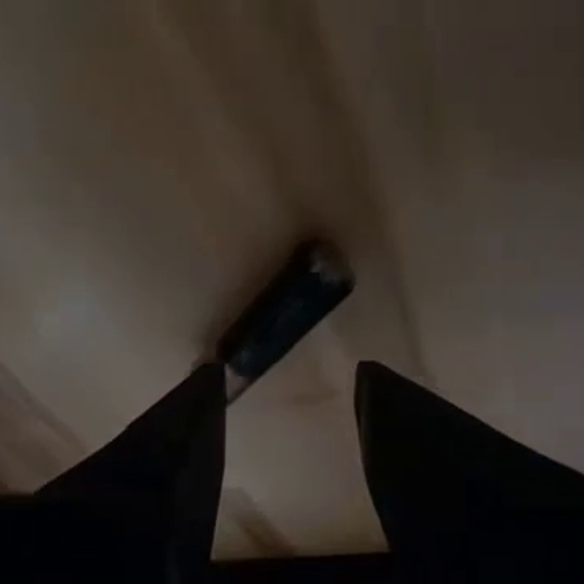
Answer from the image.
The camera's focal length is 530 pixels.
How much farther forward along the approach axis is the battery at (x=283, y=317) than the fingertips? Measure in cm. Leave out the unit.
0.5
